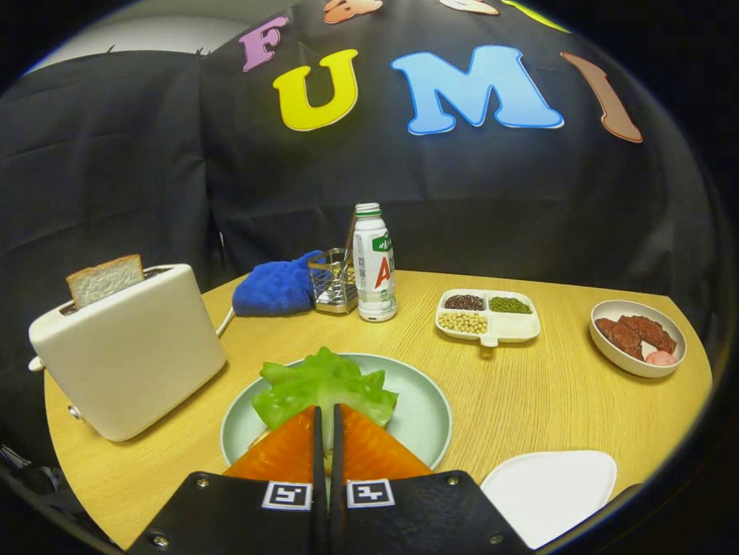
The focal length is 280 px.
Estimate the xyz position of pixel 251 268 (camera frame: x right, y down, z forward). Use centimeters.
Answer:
(-44.1, -4.4, 98.0)

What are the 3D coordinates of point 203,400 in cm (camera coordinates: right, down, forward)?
(-19.7, 16.9, 26.1)

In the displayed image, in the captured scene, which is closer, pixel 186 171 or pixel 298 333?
pixel 298 333

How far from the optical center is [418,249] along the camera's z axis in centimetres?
65.7

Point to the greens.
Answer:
(322, 383)

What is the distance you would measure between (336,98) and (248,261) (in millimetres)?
720

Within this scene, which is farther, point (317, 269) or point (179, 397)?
point (317, 269)

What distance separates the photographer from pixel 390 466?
0.257ft

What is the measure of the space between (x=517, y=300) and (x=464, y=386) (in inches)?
10.08

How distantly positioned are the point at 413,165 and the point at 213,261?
900mm

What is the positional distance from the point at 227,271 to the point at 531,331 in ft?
3.63

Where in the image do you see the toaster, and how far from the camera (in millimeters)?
[131,356], 193 millimeters

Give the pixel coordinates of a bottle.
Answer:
[374,266]

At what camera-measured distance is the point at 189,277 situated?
10.71 inches

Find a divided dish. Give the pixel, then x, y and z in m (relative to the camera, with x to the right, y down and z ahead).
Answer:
[488, 316], at (0.190, 0.066, 0.409)

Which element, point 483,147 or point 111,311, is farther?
point 483,147

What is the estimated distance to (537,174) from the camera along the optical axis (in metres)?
0.46

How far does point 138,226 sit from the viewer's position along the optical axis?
2.374ft

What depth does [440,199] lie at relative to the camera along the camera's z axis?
58.6cm

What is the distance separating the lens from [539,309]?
42.7 cm

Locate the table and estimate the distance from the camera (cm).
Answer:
(543, 398), 23.1 cm

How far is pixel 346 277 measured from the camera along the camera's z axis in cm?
48.5

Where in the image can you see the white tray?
[548,492]
